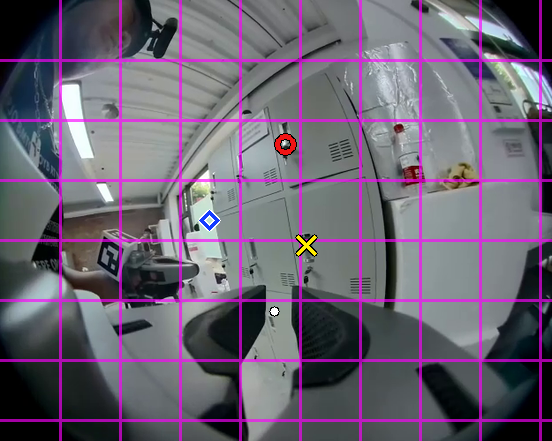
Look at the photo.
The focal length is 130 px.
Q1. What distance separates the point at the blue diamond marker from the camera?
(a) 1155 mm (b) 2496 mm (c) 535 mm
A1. b

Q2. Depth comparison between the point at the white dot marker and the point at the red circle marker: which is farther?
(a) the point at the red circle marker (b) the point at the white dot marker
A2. b

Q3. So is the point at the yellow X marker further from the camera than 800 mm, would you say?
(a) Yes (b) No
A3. b

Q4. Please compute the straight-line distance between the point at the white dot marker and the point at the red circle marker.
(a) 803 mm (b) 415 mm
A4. a

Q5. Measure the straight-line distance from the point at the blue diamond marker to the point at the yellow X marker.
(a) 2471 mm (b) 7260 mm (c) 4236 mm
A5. a

